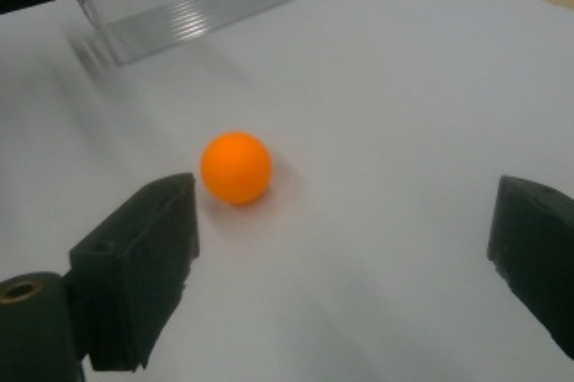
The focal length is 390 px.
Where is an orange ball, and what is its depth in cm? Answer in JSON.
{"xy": [236, 159], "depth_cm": 20.7}
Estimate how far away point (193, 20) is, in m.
0.392
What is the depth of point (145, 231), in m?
0.056
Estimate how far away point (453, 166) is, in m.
0.242
